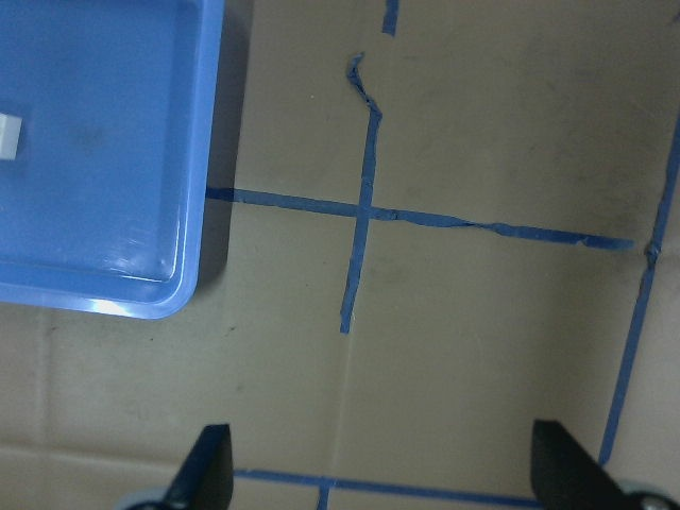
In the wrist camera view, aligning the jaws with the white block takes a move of 26.3 centimeters left and 13.7 centimeters up.
